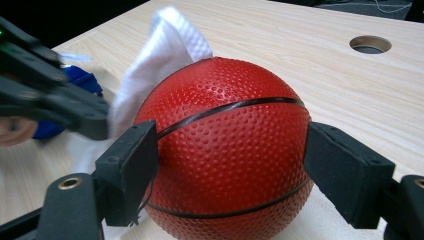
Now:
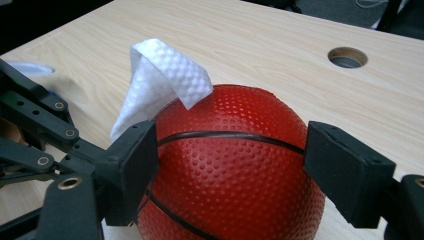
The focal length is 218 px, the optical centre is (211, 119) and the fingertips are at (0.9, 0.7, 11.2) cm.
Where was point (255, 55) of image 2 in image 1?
[277, 45]
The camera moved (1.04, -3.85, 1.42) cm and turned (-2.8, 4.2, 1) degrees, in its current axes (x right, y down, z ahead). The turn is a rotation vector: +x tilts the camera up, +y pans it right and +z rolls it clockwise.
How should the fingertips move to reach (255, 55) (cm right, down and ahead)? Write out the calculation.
Same point in image 1: (277, 45)
Lens distortion: small
With the camera's turn undone = (277, 45) rotated by (2.8, -4.2, -1) degrees = (260, 33)
Parallax in y = 33 - 55 = -22 px
Pixels from centre = 33 - 119 = -86 px
Depth = (focal length * move down - pixels from centre * move ahead) / parallax = (218 * (-3.85) - (-86) * 1.42) / (-22) = (-839.3 - (-122.12)) / (-22) = -717.18 / (-22) = 32.6 cm
Right of the camera = (x - centre x) * depth / focal length = (255 - 211) * 32.6 / 218 = 6.6 cm
Down from the camera = (y - centre y) * depth / focal length = (55 - 119) * 32.6 / 218 = -9.6 cm
Offset = (right, down, depth) - fingertips = (6.6, -9.6, 32.6) - (0.9, 0.7, 11.2) = (5.7, -10.3, 21.4) cm
Between the fingers? no
